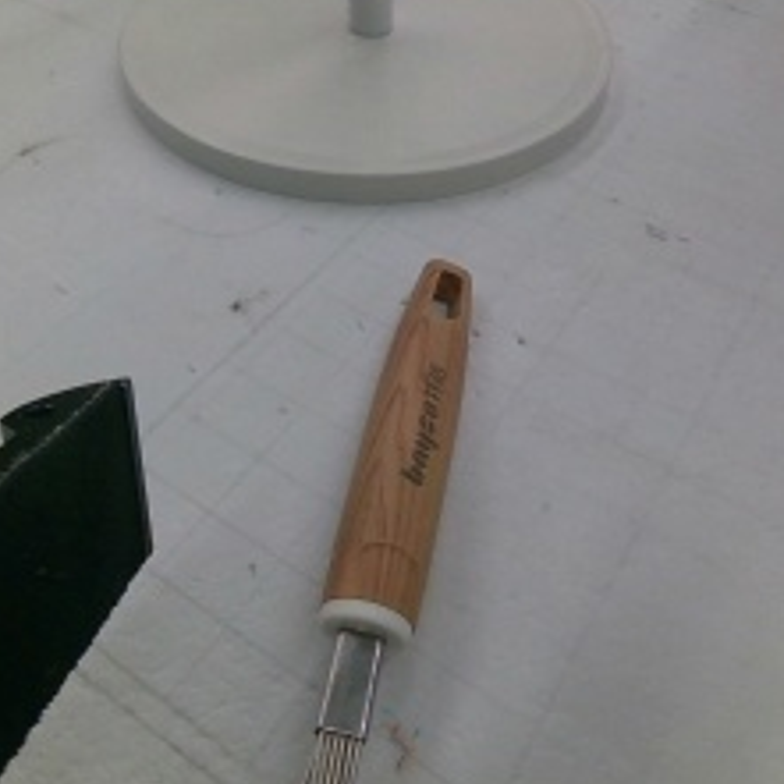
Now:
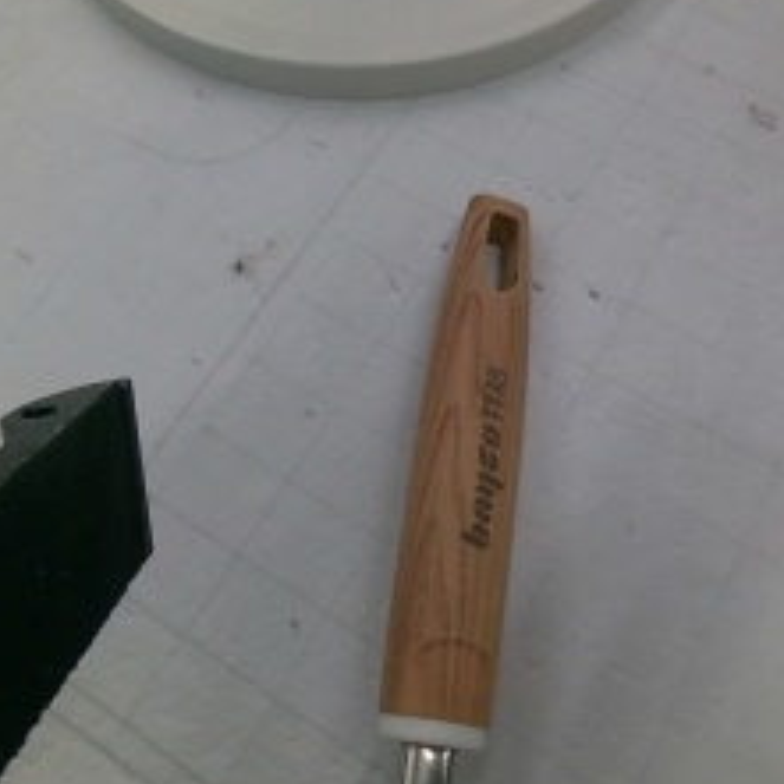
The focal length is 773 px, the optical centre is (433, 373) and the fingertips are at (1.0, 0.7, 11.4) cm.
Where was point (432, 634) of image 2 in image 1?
[371, 539]
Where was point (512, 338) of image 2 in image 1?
[452, 351]
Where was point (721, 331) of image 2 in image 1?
[623, 371]
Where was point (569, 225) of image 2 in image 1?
[503, 294]
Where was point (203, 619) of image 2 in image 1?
[172, 560]
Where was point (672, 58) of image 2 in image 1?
[587, 192]
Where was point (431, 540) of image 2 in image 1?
[375, 474]
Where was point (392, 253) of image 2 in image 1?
[360, 304]
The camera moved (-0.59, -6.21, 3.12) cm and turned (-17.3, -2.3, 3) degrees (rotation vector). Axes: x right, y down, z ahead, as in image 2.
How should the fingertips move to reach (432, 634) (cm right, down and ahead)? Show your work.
Match in image 1: (371, 539)
Lens distortion: small
With the camera's turn undone = (371, 539) rotated by (17.3, 2.3, -3) degrees = (406, 305)
Disparity in y = 305 - 634 = -329 px
Pixels from centre = 305 - 373 = -68 px
Depth = (focal length × move down - pixels from centre × move ahead) / disparity = (773 × (-6.21) - (-68) × 3.12) / (-329) = (-4800.33 - (-212.16)) / (-329) = -4588.17 / (-329) = 13.9 cm
Right of the camera = (x - centre x) × depth / focal length = (432 - 433) × 13.9 / 773 = 0.0 cm
Down from the camera = (y - centre y) × depth / focal length = (634 - 373) × 13.9 / 773 = 4.7 cm
Offset = (right, down, depth) - fingertips = (0.0, 4.7, 13.9) - (1.0, 0.7, 11.4) = (-1.0, 4.0, 2.5) cm
If I closed now, would that point be between the fingertips? no
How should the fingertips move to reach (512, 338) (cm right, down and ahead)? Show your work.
Match in image 1: (452, 351)
Lens distortion: small
With the camera's turn undone = (452, 351) rotated by (17.3, 2.3, -3) degrees = (478, 106)
Disparity in y = 106 - 338 = -232 px
Pixels from centre = 106 - 373 = -267 px
Depth = (focal length × move down - pixels from centre × move ahead) / disparity = (773 × (-6.21) - (-267) × 3.12) / (-232) = (-4800.33 - (-833.04)) / (-232) = -3967.29 / (-232) = 17.1 cm
Right of the camera = (x - centre x) × depth / focal length = (512 - 433) × 17.1 / 773 = 1.7 cm
Down from the camera = (y - centre y) × depth / focal length = (338 - 373) × 17.1 / 773 = -0.8 cm
Offset = (right, down, depth) - fingertips = (1.7, -0.8, 17.1) - (1.0, 0.7, 11.4) = (0.7, -1.5, 5.7) cm
If I closed now, would that point be between the fingertips? no
